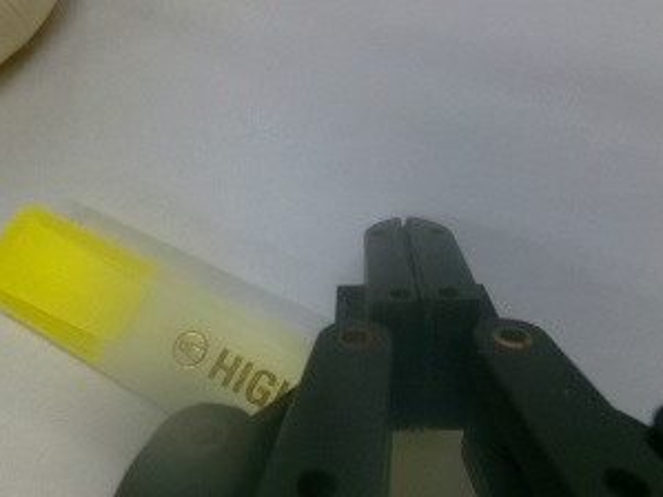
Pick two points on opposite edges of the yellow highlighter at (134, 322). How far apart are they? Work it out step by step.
Real size ≈ 2.4 cm
Edge pixels: (112, 376), (158, 268)
Apparent size = √((158 − 112)² + (376 − 268)²) = 117 px
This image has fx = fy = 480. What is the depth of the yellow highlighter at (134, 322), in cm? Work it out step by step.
Depth = focal length × real size ÷ apparent size = 480 × 2.4 ÷ 117 = 9.8 cm
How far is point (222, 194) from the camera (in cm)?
12.6
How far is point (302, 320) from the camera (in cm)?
11.2
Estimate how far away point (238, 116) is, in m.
0.14
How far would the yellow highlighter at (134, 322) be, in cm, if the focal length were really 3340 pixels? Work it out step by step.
Depth = focal length × real size ÷ apparent size = 3340 × 2.4 ÷ 117 = 68.5 cm
